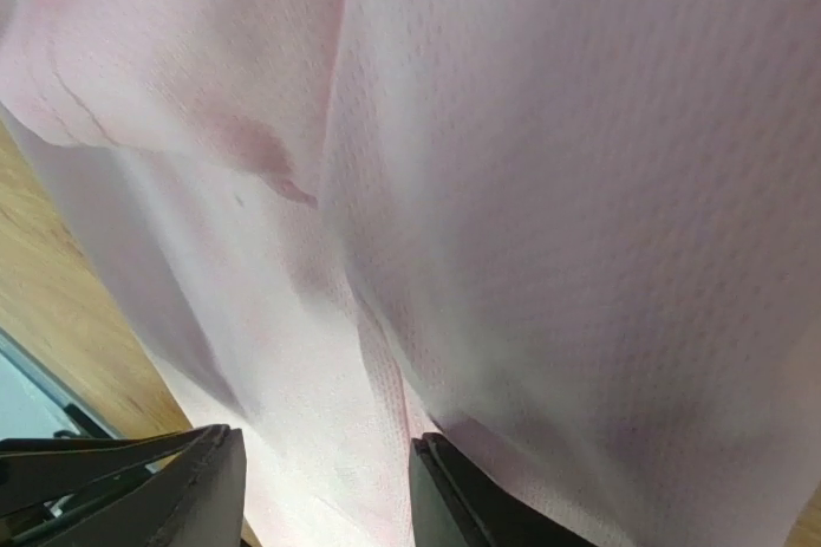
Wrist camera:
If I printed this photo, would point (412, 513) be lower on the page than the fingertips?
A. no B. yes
B
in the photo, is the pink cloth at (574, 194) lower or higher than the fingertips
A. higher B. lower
A
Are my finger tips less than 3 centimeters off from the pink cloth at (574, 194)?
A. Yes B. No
B
